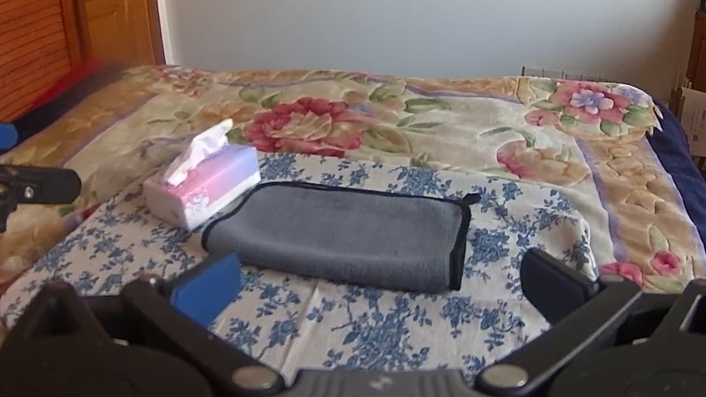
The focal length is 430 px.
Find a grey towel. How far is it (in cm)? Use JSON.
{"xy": [364, 238], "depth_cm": 48.9}
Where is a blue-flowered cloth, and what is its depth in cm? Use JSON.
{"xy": [297, 323], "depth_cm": 37.8}
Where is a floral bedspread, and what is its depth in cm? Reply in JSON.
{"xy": [574, 137], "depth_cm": 79.0}
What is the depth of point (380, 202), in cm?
56.0
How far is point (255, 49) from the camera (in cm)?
191.0
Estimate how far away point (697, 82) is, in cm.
137.2
